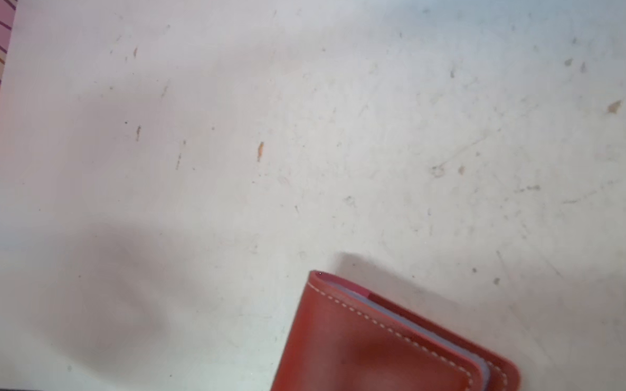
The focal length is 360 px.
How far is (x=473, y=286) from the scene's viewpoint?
11.3 centimetres

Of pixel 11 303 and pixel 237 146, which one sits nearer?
pixel 237 146

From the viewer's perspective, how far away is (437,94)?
0.137 metres

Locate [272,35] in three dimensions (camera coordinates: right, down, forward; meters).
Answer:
(-0.020, -0.078, 0.202)

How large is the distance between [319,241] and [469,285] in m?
0.065

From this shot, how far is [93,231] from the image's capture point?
0.907 ft

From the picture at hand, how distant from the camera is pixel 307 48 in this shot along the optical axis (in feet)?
0.605

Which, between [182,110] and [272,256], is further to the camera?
[182,110]

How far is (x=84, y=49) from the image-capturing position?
1.144ft

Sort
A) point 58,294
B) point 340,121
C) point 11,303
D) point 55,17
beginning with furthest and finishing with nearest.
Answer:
point 55,17, point 11,303, point 58,294, point 340,121

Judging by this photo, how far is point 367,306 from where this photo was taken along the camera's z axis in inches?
4.54

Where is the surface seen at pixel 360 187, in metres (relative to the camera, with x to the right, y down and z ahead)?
(0.020, -0.003, 0.148)

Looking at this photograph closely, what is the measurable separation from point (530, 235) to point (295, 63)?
133mm

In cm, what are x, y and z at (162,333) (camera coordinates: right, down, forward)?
(-8.4, 7.4, 20.4)

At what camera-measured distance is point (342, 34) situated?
172mm

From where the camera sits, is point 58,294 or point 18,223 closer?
point 58,294

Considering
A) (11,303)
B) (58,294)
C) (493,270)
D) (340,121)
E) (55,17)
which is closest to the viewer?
(493,270)

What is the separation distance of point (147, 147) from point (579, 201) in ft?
0.805

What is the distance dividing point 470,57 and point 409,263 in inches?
2.96

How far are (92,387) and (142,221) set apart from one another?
0.108 meters

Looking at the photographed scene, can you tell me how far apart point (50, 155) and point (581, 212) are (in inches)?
15.92

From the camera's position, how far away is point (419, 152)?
13.6 cm

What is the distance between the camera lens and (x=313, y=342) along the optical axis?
0.408 ft
